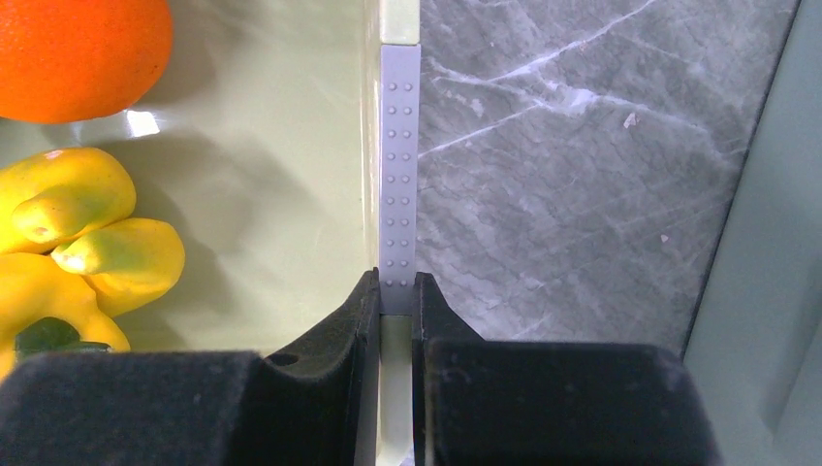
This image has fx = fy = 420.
How far in front of the tool tip does the food at (67, 188) sit along the gripper's pointing direction, ignoring sideways offset?
=> 3.4 cm
What side-to-side motion aligns the claw with the food at (67, 188)?
=> 13.1 cm left
